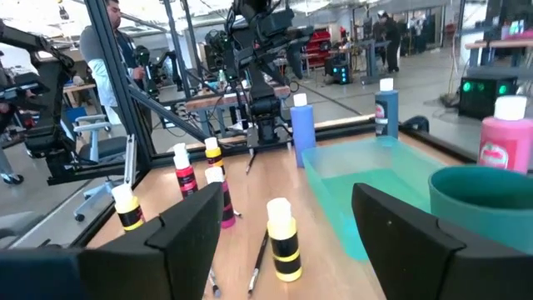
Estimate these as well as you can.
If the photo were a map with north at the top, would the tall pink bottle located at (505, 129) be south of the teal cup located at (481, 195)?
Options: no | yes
no
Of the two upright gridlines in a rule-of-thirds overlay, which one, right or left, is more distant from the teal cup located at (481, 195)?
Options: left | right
left
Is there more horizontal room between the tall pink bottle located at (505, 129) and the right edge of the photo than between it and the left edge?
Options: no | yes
no
